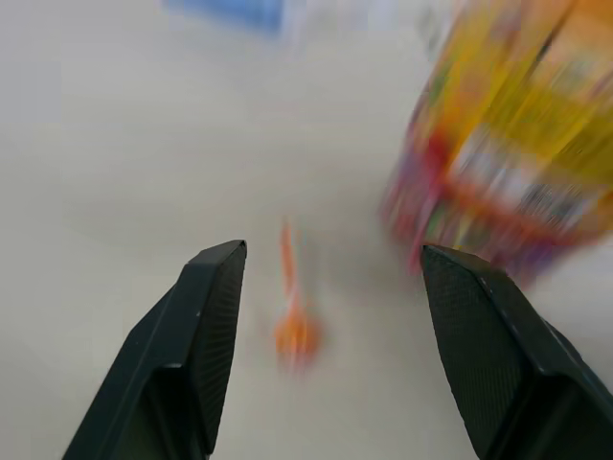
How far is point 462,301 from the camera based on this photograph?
7.8 centimetres

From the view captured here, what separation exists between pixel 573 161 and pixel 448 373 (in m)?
0.102

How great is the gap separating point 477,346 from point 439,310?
0.067 feet

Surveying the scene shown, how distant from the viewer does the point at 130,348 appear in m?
0.062

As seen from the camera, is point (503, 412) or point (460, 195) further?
point (460, 195)

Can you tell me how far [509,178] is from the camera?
0.492 ft

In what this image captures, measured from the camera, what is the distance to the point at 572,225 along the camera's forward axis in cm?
15.5

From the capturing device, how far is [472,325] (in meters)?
0.074

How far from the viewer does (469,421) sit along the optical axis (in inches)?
2.86

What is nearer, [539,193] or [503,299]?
[503,299]

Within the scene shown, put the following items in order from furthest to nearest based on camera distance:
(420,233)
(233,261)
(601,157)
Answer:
1. (420,233)
2. (601,157)
3. (233,261)

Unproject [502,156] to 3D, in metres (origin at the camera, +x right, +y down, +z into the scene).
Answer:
(0.077, -0.029, 0.147)

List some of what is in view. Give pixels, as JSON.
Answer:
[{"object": "orange lollipop", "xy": [294, 330]}]

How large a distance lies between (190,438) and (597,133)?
0.153 metres

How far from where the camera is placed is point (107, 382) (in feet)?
0.192

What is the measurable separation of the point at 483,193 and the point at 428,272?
0.253 ft

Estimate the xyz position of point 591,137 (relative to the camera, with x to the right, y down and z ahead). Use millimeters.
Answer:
(100, -33, 130)

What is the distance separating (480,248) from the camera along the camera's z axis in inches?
7.07
